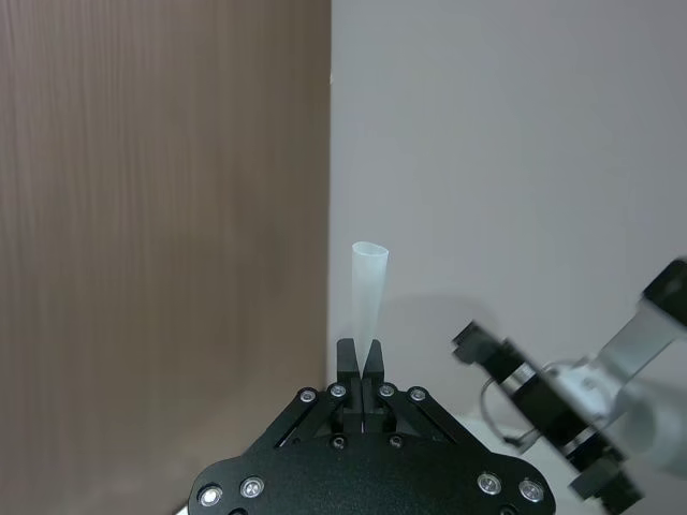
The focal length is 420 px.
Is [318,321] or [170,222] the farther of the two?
[318,321]

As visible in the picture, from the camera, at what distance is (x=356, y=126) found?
0.816 meters

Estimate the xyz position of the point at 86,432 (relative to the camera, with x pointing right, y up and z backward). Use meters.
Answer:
(-0.261, -0.177, -0.426)

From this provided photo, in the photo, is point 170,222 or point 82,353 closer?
point 82,353

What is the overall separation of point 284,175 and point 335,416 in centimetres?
60.0

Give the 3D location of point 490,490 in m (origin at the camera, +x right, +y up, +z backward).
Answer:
(0.043, -0.068, -0.123)

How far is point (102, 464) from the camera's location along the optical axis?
44.6 cm

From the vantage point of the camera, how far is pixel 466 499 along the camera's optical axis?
0.120 m

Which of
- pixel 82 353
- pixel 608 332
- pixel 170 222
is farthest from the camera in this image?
pixel 608 332

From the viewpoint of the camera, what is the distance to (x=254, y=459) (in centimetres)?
13.1

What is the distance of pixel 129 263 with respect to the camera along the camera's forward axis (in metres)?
0.455

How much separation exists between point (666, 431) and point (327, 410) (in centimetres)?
40.3

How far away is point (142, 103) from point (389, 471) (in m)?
0.459

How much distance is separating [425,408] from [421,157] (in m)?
0.676

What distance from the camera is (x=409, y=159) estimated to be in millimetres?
788

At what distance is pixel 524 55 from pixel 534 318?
44.5 centimetres

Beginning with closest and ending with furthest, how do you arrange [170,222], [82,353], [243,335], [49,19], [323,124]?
[49,19]
[82,353]
[170,222]
[243,335]
[323,124]

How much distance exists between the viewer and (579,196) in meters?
0.685

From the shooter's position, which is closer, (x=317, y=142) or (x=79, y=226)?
(x=79, y=226)

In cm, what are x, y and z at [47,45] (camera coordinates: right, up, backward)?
(-25.4, 18.5, -36.1)

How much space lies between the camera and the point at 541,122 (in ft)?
2.257

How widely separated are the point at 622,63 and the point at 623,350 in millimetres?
511

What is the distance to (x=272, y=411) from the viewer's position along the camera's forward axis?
29.16 inches
